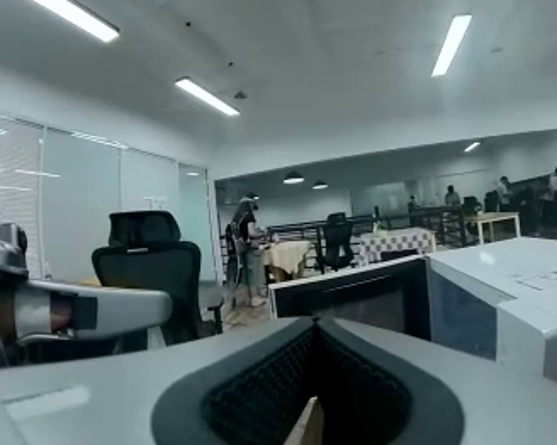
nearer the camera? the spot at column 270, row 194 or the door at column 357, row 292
the door at column 357, row 292
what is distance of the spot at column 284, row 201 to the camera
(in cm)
~592 cm
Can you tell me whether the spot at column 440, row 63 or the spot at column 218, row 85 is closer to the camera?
the spot at column 440, row 63
